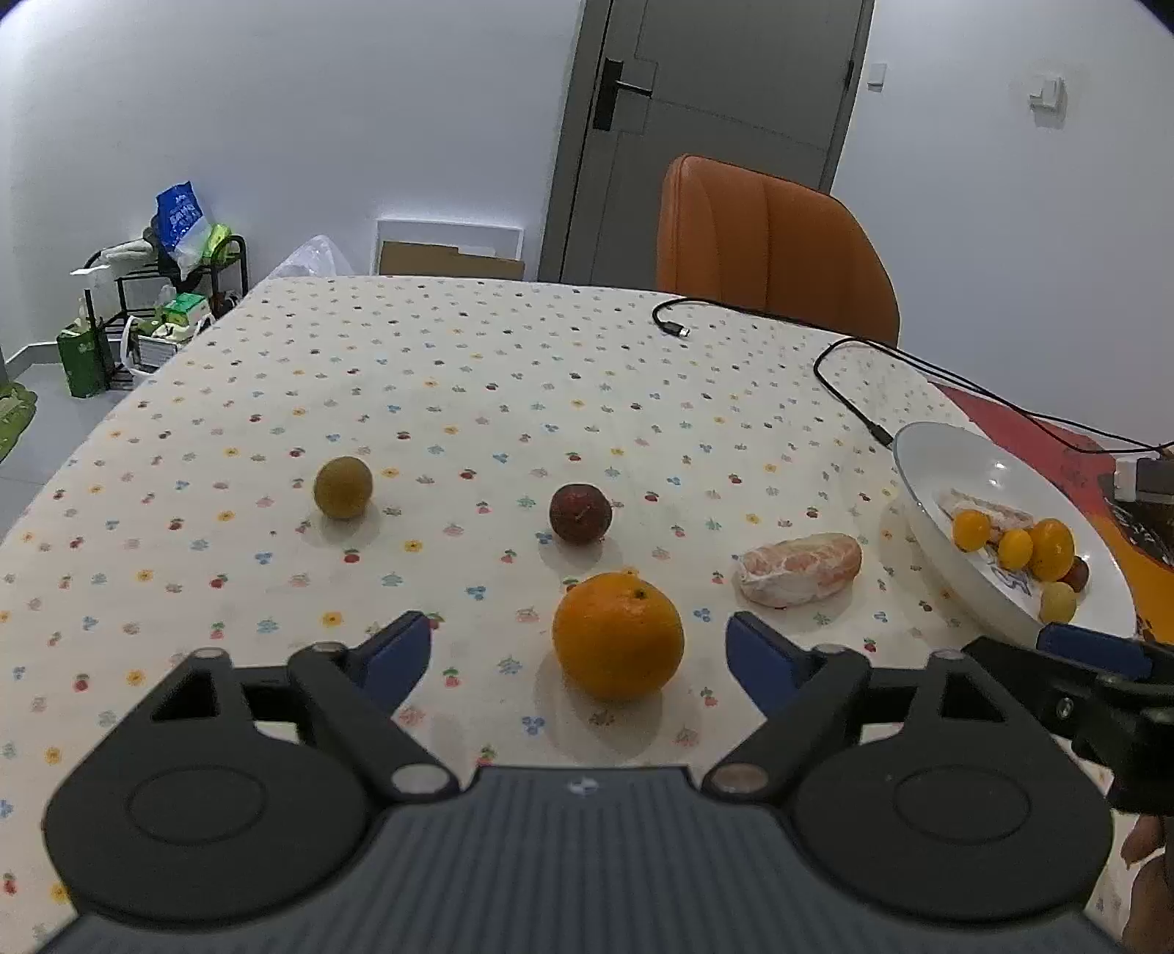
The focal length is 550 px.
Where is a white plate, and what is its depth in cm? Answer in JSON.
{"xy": [935, 459], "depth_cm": 31.1}
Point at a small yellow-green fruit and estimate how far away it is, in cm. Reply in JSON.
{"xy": [344, 485], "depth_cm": 21.0}
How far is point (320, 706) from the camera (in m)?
0.073
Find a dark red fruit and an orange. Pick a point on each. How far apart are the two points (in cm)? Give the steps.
Dark red fruit: pixel (580, 511), depth ≈ 22.1 cm
Orange: pixel (617, 630), depth ≈ 15.8 cm
Gap across the image ≈ 3.5 cm
Depth gap = 22.1 - 15.8 = 6.3 cm
Distance = √(gap across the image² + depth gap²) = √(3.5² + 6.3²) = 7.2 cm
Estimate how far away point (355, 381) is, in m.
0.308
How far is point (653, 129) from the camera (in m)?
1.364
